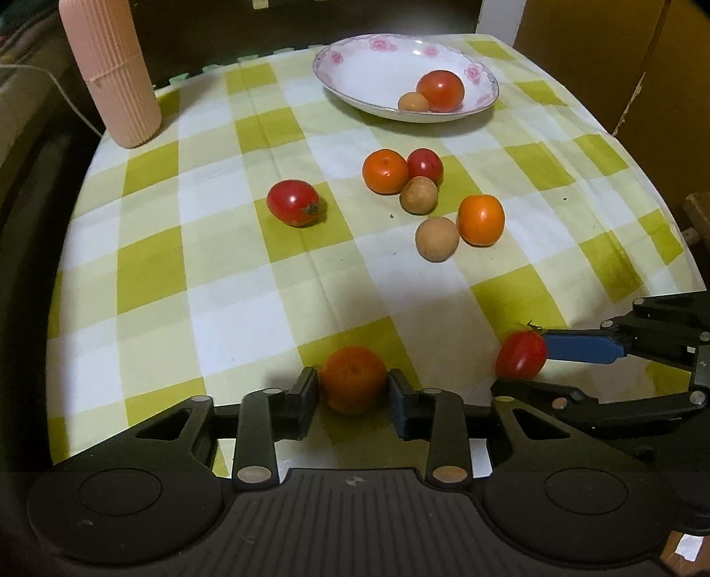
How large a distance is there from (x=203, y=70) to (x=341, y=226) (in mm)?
312

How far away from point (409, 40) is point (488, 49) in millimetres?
145

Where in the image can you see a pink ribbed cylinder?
(110, 71)

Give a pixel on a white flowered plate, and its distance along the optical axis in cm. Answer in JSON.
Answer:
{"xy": [355, 76], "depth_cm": 28.2}

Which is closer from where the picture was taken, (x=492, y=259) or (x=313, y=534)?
(x=313, y=534)

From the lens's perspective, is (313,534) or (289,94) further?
(289,94)

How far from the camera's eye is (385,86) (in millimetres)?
280

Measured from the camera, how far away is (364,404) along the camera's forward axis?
0.143 meters

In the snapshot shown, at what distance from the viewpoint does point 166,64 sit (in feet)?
0.923

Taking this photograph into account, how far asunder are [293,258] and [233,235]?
4.6cm

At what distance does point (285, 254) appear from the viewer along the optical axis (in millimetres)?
200

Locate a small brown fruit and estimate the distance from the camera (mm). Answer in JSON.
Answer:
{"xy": [413, 102], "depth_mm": 237}

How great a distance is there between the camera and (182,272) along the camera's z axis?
0.191m

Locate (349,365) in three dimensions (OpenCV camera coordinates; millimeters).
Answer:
(-2, 29, 143)

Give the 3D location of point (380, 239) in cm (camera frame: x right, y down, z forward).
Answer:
(1.7, -3.8, 20.9)

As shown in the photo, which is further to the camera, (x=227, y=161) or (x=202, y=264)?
(x=227, y=161)

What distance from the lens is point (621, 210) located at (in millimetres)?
233

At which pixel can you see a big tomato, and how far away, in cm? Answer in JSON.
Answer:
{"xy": [440, 90], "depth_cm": 23.3}

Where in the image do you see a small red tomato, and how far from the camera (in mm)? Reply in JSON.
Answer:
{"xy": [425, 165], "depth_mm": 214}

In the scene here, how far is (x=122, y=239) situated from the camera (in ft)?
0.654

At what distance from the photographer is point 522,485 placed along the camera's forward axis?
0.168ft

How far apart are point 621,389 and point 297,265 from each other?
9.22 inches
